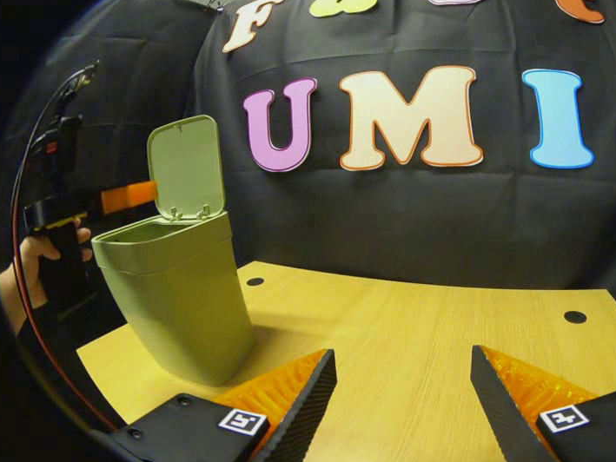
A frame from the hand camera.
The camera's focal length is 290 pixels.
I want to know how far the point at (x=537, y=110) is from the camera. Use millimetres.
414

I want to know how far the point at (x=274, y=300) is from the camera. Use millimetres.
696

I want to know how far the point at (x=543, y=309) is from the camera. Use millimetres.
422

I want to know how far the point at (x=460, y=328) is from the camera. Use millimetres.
457

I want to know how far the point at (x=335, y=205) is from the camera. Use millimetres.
752

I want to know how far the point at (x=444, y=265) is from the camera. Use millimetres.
634

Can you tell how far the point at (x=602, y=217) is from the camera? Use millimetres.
367

